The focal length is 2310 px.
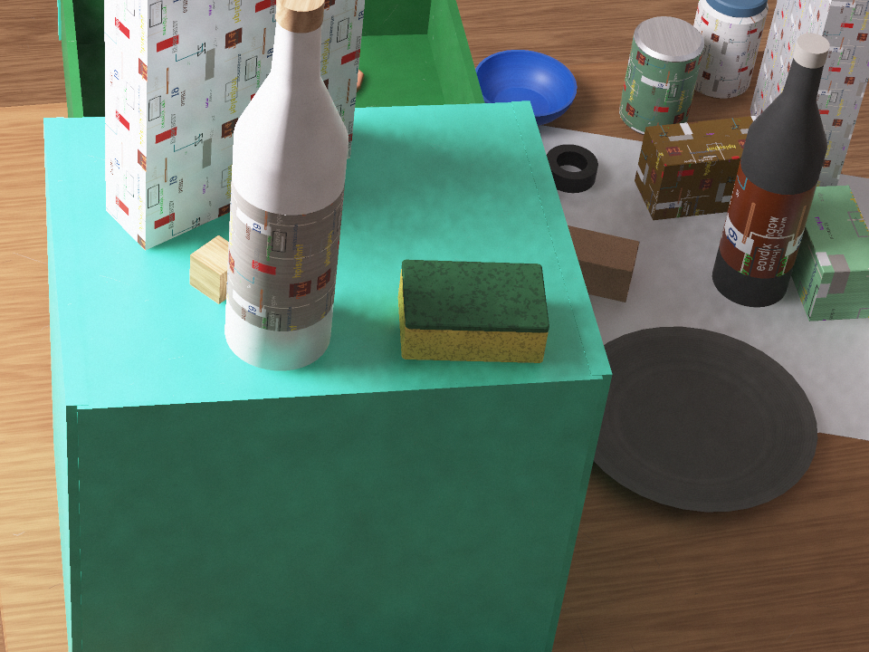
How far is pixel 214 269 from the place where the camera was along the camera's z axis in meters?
1.66

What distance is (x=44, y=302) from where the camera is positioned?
7.200 feet

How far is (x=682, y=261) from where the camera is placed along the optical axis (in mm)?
2320

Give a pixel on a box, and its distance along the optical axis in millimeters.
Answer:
(834,258), 2243 millimeters

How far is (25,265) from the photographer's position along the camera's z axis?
2226 mm

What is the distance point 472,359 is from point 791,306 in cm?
71.4

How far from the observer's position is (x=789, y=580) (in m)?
2.04

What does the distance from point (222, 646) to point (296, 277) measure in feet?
1.24

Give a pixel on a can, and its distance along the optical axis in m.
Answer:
(661, 73), 2.387 m

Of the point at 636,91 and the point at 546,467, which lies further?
the point at 636,91

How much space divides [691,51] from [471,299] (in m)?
0.82

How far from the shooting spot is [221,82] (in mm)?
1644

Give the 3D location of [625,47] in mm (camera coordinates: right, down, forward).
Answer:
(308, -450, 3734)

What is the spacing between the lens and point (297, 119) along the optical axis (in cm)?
148.9

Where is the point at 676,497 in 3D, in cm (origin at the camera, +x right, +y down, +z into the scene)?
(21.8, 15.4, 207.9)

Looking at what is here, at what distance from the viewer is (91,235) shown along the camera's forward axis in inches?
67.42

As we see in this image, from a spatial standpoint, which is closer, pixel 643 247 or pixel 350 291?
pixel 350 291

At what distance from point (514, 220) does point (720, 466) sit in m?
0.46

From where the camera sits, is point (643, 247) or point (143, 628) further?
point (643, 247)
